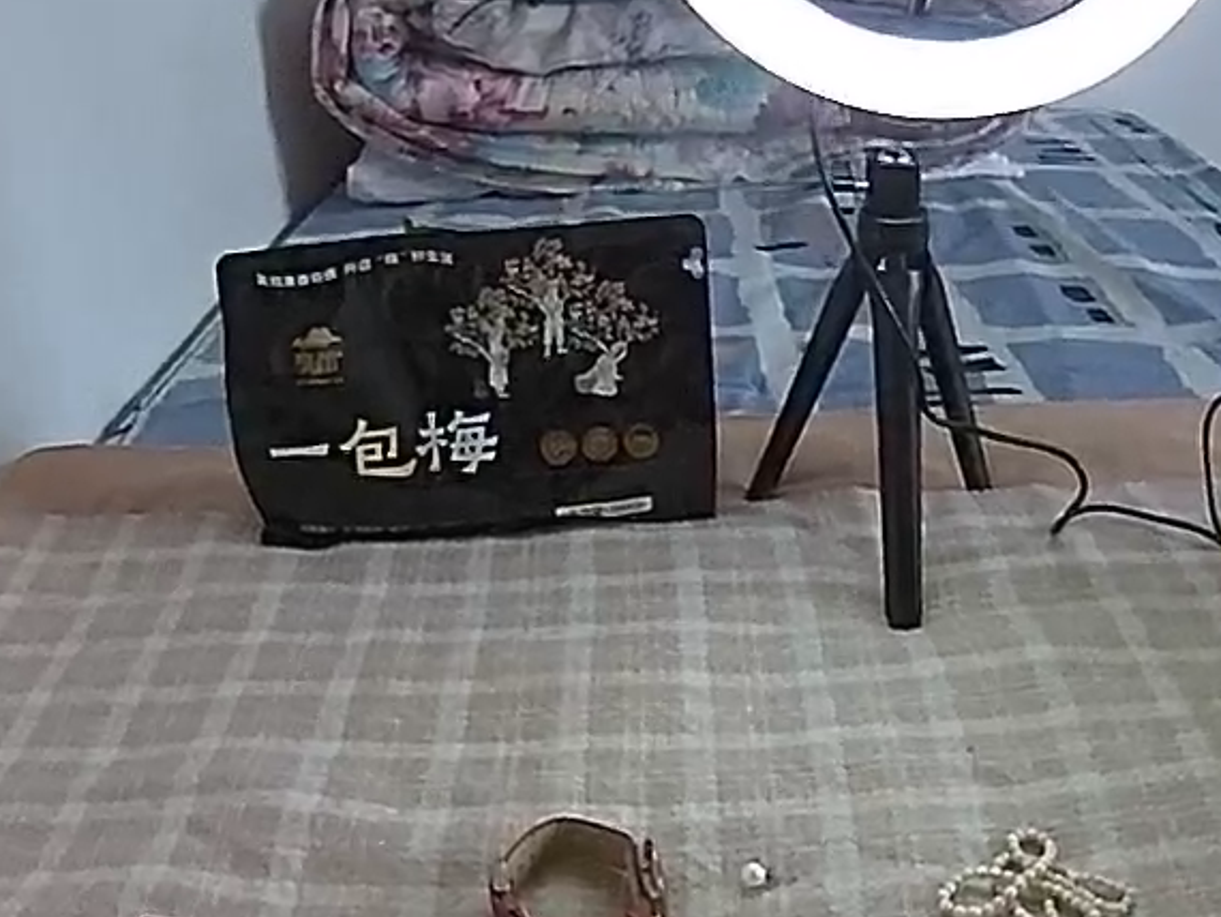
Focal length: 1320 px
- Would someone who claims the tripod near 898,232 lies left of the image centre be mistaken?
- Yes
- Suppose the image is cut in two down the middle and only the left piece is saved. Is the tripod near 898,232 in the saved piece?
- No
